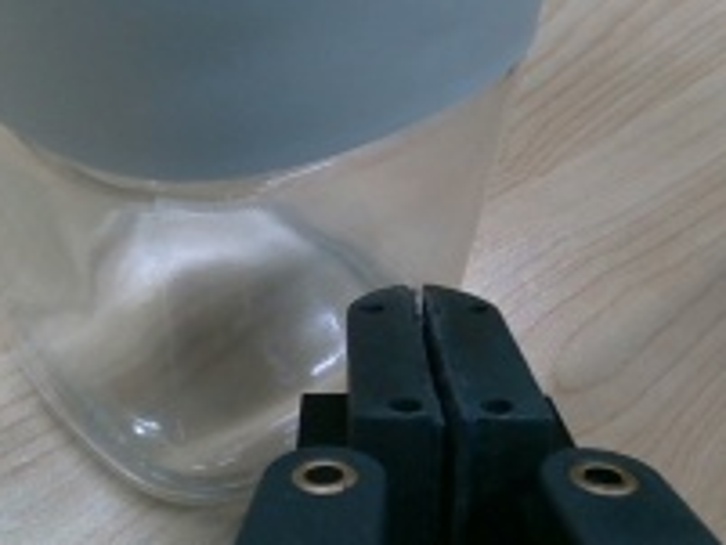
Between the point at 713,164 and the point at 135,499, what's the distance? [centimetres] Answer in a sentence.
The segment joining the point at 713,164 and the point at 135,499 has a length of 17.3 cm.
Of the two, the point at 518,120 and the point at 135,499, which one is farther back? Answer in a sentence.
As for the point at 518,120 and the point at 135,499, the farther away is the point at 518,120.
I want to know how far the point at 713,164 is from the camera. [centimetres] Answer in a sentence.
The point at 713,164 lies at roughly 21.5 cm from the camera.
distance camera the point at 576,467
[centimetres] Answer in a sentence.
Measured from the camera, the point at 576,467 is 7.3 cm away.
